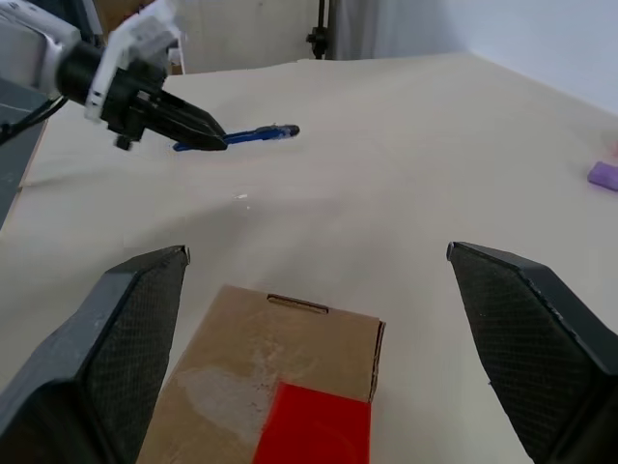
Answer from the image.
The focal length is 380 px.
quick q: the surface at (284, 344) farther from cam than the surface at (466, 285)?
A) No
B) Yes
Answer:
B
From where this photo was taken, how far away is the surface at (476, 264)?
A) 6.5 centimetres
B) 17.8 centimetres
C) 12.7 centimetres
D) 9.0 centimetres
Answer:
D
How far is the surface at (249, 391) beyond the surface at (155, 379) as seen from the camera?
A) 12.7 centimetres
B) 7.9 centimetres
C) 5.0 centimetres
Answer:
B
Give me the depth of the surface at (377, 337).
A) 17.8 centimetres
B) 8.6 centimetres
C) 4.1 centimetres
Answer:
A
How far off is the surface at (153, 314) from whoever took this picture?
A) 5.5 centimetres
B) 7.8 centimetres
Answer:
B
